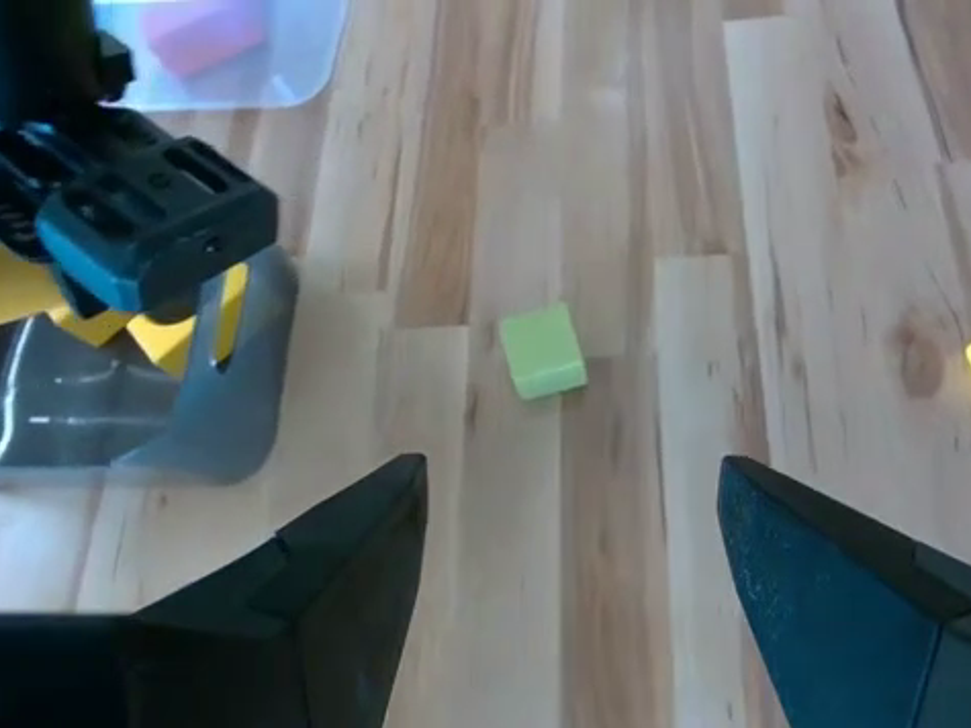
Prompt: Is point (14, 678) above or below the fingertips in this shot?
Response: Below.

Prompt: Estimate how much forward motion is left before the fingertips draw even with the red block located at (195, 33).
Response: Approximately 13 in.

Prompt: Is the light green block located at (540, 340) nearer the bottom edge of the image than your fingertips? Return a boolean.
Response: False.

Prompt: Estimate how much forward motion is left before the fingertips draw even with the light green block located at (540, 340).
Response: Approximately 7 in.

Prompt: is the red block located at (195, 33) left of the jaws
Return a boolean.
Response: True

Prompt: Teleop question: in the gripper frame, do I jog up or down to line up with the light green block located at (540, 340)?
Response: Down.

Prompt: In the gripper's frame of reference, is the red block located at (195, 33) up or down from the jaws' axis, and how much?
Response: 4 in up.

